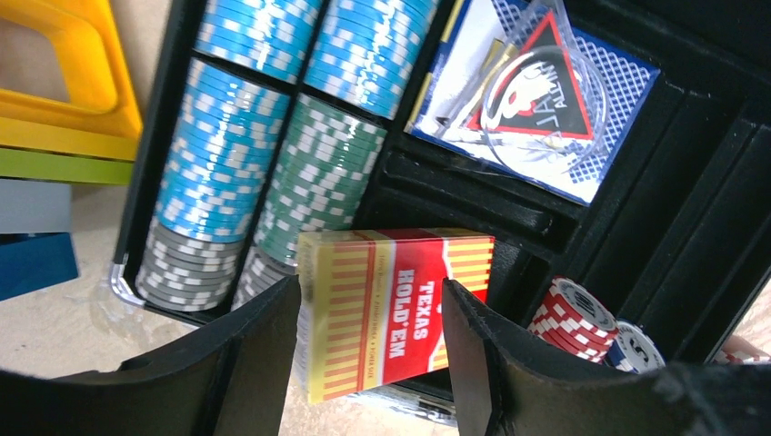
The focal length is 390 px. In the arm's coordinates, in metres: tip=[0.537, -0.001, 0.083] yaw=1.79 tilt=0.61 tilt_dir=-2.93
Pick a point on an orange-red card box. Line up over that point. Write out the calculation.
Orange-red card box: at (391, 300)
Spot straight below the gripper: (371, 279)
Error right in the image: about 0.008 m
Error up in the image: about -0.012 m
Image right, in the arm's axes = (cos(yaw), sin(yaw)) = (cos(1.79), sin(1.79)) = (-0.217, 0.976)
Image up, in the arm's axes = (-sin(yaw), cos(yaw)) = (-0.976, -0.217)
Move = error right * image right + error up * image up = 0.008 * (-0.217, 0.976) + (-0.012) * (-0.976, -0.217) = (0.010, 0.010) m
Target = tip + move = (0.537, -0.001) + (0.010, 0.010) = (0.547, 0.009) m
Length of the move = sqrt(0.010^2 + 0.010^2) = 0.014 m
Lined up before the move (within 0.02 m)? 0.014 < 0.02, so yes
